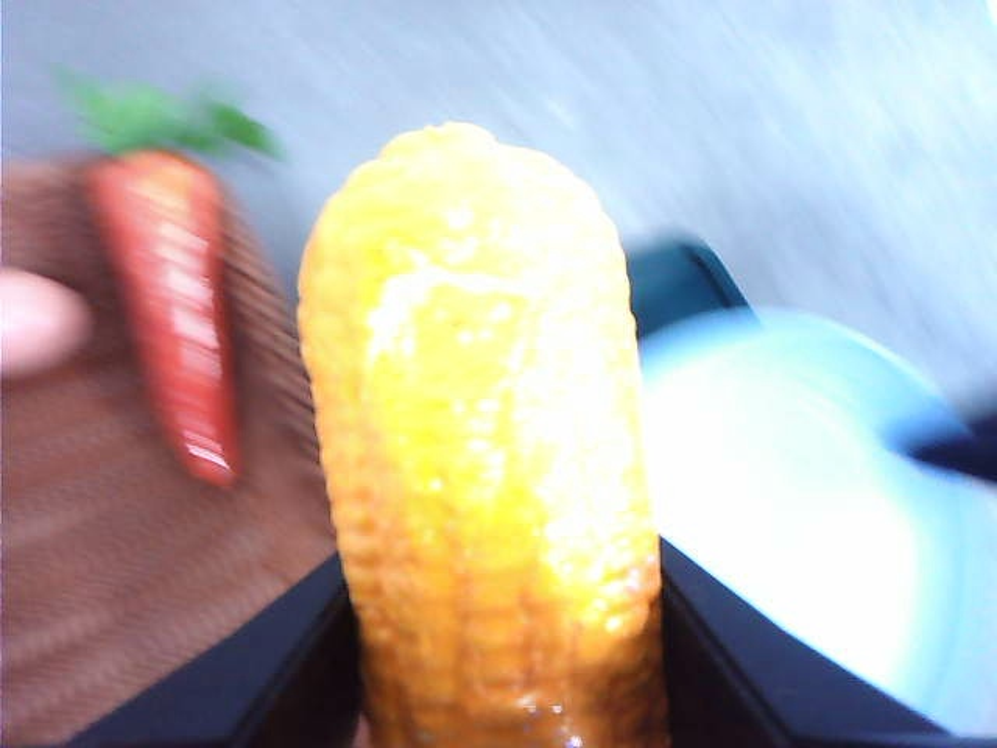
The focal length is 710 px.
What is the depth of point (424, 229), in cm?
8.2
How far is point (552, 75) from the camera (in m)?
0.521
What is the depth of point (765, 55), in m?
0.610
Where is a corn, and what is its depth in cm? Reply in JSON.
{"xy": [485, 452], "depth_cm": 7.8}
